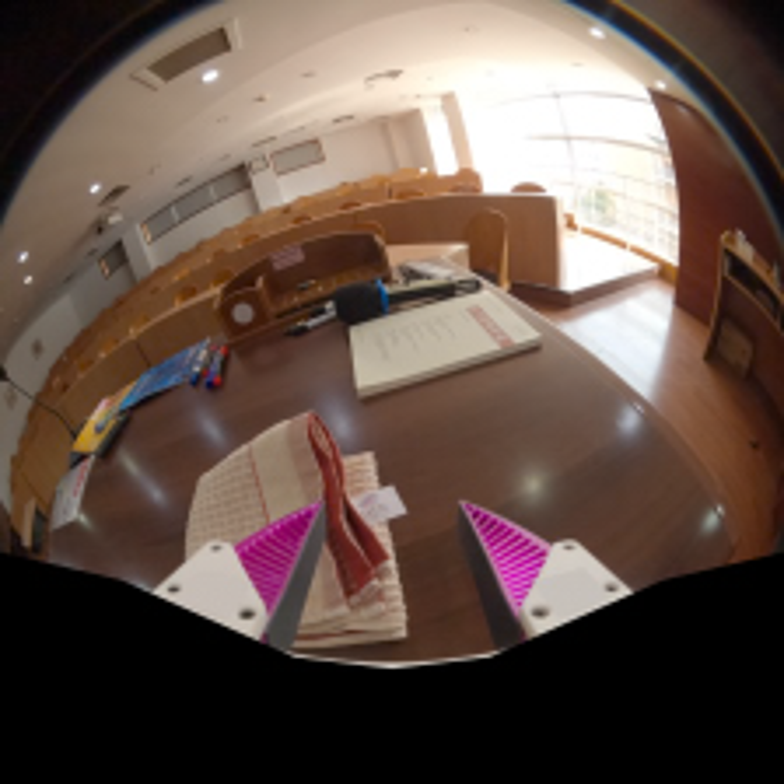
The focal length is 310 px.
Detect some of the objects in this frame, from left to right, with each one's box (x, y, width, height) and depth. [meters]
1. blue booklet: [119, 340, 91, 73], 0.619 m
2. beige checkered towel: [186, 413, 220, 235], 0.172 m
3. wooden chair: [210, 270, 24, 17], 2.625 m
4. black microphone: [332, 276, 151, 50], 0.513 m
5. white paperback book: [350, 290, 192, 109], 0.425 m
6. wooden chair: [466, 210, 45, 80], 1.731 m

